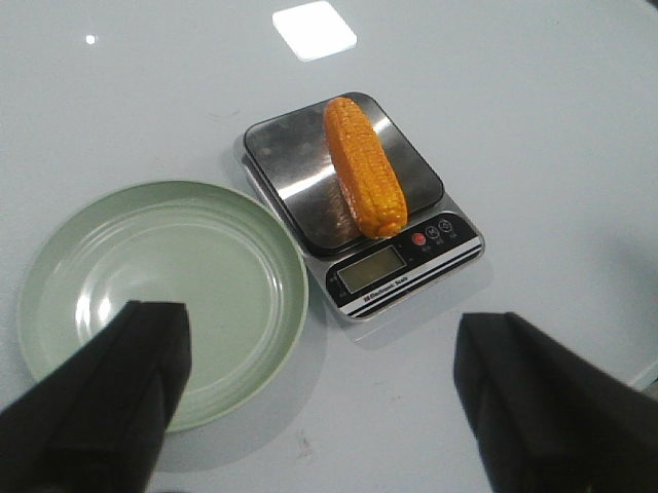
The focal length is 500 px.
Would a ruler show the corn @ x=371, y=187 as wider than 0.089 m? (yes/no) no
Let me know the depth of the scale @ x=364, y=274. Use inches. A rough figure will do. 16 in
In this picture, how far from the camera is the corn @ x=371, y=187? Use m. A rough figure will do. 0.37 m
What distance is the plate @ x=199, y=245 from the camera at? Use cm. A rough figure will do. 41 cm
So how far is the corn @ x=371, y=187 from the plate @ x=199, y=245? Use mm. 147 mm
